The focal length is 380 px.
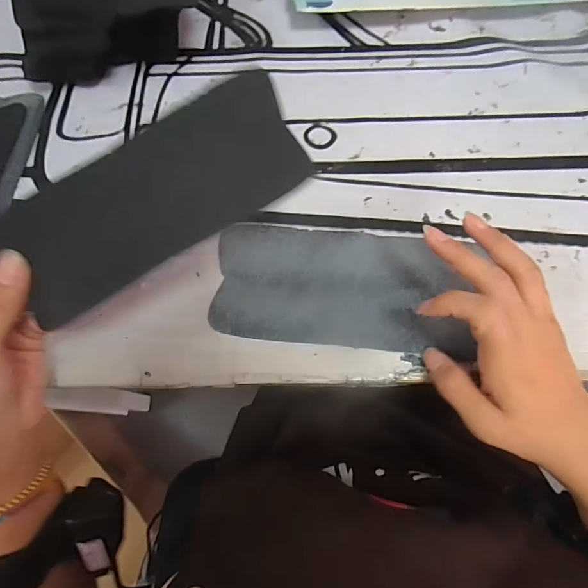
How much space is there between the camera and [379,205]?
334mm

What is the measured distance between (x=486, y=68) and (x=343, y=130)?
16.4 centimetres

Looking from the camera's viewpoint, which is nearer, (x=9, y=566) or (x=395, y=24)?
(x=9, y=566)

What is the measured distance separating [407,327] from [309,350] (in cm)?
7.7

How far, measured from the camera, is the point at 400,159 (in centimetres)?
35.1

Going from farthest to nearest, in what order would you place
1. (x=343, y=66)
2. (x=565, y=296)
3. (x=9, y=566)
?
(x=343, y=66)
(x=565, y=296)
(x=9, y=566)

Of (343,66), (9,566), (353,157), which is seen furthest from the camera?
(343,66)

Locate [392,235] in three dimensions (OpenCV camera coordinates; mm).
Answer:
(83, -50, 322)

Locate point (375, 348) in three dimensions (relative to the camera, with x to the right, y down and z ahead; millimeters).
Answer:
(61, 40, 292)

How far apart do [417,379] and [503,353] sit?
7.0cm

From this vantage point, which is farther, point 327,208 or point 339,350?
point 327,208

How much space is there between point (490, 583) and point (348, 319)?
169 millimetres

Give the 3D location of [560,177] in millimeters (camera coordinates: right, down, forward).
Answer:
(237, -105, 343)

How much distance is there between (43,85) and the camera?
38.8 cm

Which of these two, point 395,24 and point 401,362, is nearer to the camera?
point 401,362

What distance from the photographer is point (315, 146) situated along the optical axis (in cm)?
35.4

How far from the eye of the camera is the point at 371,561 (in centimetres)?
20.7

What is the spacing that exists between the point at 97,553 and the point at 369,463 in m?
0.216

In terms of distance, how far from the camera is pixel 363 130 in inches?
14.16

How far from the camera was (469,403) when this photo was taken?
0.826 ft

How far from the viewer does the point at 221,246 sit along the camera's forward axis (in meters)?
0.321

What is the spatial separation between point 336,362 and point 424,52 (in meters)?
0.335

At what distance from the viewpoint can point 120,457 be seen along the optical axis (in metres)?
0.848
